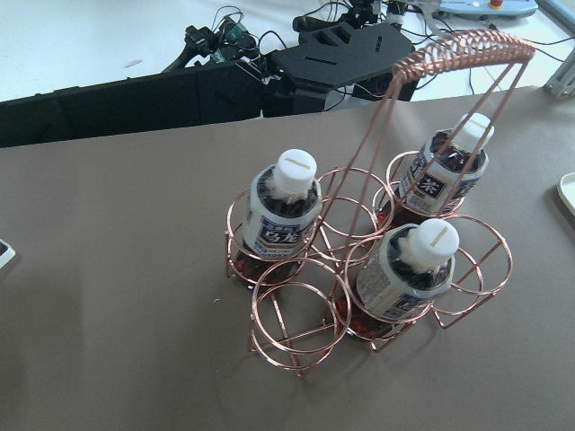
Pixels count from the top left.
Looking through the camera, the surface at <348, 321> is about 17 inches away.
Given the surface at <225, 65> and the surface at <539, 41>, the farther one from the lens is the surface at <539, 41>.
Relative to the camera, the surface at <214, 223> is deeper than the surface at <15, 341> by 4 inches.
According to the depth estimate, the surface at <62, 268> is 19 inches from the camera.
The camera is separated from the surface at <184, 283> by 19 inches.
